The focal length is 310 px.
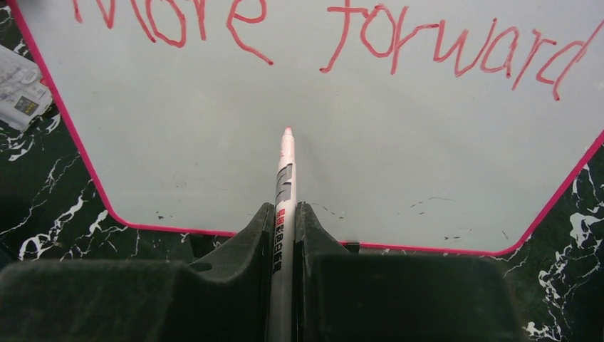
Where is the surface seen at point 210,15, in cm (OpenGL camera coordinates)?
(-6.0, 10.3, -19.9)

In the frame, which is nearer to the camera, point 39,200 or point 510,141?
point 510,141

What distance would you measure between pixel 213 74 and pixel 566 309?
424mm

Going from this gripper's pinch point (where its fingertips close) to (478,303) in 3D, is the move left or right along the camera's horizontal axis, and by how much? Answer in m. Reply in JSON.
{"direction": "right", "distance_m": 0.025}

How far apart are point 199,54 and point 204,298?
20.5 centimetres

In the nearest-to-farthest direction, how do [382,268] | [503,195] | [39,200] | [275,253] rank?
1. [382,268]
2. [275,253]
3. [503,195]
4. [39,200]

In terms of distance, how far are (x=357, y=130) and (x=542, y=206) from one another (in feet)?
0.614

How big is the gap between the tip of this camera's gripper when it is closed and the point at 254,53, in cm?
12.1

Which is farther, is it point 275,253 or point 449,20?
point 449,20

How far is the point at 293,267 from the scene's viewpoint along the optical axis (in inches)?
4.29

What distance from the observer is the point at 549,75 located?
8.16 inches

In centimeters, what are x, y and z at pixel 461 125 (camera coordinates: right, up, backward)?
(12.1, 3.7, -23.2)

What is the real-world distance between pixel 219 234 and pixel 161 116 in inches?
5.39

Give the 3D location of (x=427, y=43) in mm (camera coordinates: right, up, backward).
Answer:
(82, 86, -201)

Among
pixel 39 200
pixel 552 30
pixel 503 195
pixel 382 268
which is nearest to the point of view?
pixel 382 268

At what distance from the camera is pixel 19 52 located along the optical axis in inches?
16.05

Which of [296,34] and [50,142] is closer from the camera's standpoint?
[296,34]

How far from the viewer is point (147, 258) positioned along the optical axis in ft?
1.128

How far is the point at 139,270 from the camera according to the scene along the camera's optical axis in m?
0.033

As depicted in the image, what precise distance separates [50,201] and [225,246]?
38.2 cm

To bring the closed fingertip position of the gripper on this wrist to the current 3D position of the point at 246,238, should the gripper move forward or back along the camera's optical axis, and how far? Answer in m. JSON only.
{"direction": "back", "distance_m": 0.050}

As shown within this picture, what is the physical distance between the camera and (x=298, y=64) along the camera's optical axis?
0.214 metres

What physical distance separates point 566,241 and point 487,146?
0.211 m

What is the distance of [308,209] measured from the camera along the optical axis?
13.6 cm

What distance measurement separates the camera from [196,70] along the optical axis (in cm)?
22.1

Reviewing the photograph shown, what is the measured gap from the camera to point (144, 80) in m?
0.229

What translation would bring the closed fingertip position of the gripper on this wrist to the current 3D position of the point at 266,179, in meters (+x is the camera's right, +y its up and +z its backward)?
(-0.025, 0.013, -0.126)
